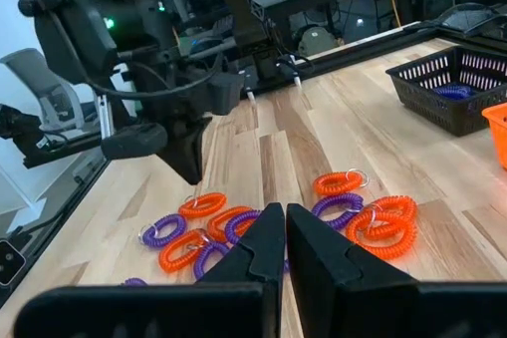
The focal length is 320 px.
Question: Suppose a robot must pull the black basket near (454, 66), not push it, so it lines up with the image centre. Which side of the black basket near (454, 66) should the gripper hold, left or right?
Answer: Left

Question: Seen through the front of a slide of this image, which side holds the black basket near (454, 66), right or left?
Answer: Right

